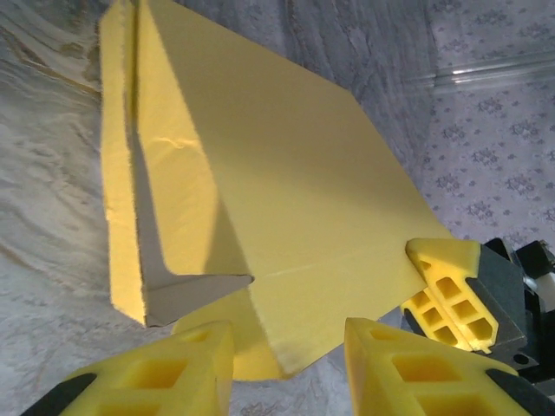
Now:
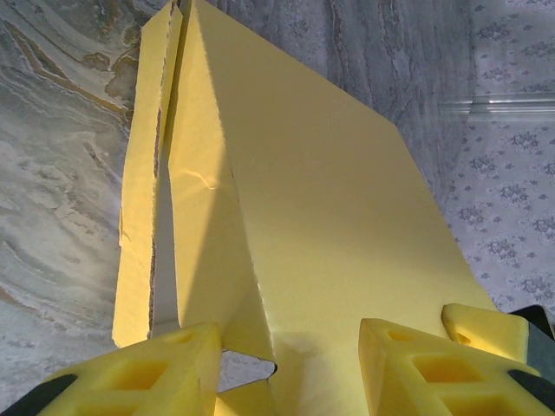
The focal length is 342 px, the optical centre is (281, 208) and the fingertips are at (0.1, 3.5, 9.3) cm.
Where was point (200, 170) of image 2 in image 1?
[169, 134]
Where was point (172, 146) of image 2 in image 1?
[140, 120]
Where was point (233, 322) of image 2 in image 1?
[214, 255]
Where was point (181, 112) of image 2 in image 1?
[144, 90]
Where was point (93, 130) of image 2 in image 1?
[76, 111]
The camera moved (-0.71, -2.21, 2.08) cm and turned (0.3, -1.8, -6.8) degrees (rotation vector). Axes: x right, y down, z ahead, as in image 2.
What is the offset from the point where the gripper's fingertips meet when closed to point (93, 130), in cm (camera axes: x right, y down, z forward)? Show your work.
Match in image 1: (76, 111)
Lens distortion: small
Corrected for the turn = (76, 111) rotated by (-0.3, 1.8, 6.8) degrees = (103, 92)
Parallax in y = 92 - 130 = -38 px
Pixels from centre = 92 - 208 = -116 px
Depth = (focal length * move down - pixels from centre * move ahead) / parallax = (342 * (-2.21) - (-116) * 2.08) / (-38) = (-755.82 - (-241.28)) / (-38) = -514.54 / (-38) = 13.5 cm
Right of the camera = (x - centre x) * depth / focal length = (93 - 281) * 13.5 / 342 = -7.4 cm
Down from the camera = (y - centre y) * depth / focal length = (130 - 208) * 13.5 / 342 = -3.1 cm
From the fingertips = (right, down, depth) - fingertips = (-7.4, -3.1, 13.5) - (0.1, 3.5, 9.3) = (-7.5, -6.6, 4.2) cm
Would the fingertips close on that exact spot? no
